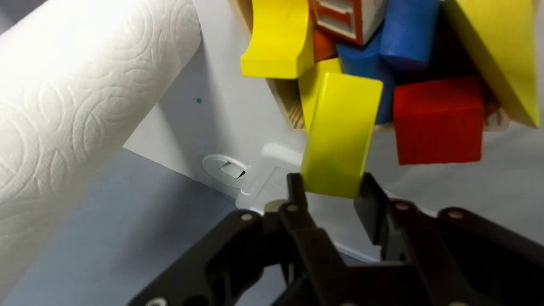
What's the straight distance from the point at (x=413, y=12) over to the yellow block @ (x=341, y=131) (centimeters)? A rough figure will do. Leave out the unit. 6
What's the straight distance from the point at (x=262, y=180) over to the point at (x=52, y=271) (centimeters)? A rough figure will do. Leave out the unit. 29
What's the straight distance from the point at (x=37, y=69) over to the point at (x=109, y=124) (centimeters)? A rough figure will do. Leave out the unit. 4
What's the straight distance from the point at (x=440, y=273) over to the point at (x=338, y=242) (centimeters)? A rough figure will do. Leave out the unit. 44
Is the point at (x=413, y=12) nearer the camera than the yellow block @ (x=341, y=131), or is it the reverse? point at (x=413, y=12)
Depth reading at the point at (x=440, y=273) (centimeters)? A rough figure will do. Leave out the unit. 8
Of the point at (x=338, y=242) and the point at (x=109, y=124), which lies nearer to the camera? point at (x=109, y=124)
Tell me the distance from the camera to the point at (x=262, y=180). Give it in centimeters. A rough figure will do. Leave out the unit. 41
